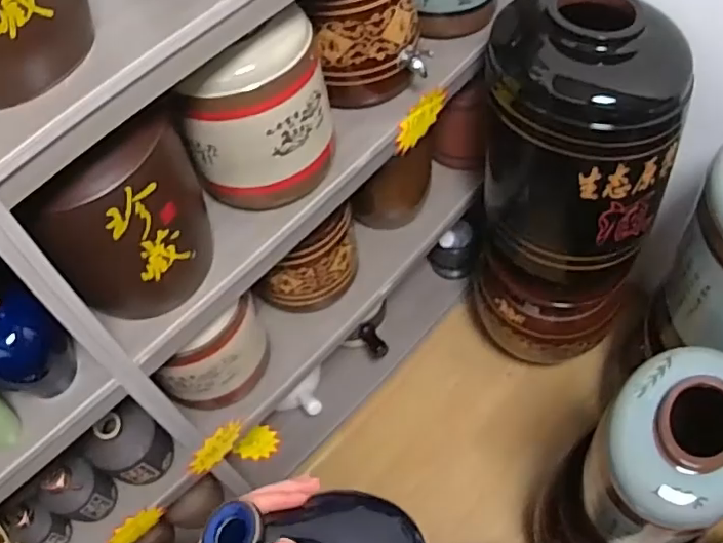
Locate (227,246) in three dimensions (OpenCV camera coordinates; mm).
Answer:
(-210, -39, 973)

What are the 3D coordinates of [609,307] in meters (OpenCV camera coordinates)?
(0.591, 0.097, 1.421)

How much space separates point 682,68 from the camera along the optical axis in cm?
95.5

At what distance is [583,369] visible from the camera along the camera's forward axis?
5.538 ft

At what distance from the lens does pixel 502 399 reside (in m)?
1.662

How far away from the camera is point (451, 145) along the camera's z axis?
1423 mm

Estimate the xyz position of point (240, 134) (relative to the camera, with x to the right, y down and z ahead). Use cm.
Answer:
(-16.6, -18.8, 84.8)

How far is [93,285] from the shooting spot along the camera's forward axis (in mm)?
762

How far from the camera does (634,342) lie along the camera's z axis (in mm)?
1480

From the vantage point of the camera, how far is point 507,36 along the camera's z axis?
1.060m

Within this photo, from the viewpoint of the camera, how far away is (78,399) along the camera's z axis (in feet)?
2.738

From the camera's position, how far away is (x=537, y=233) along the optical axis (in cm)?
127.6
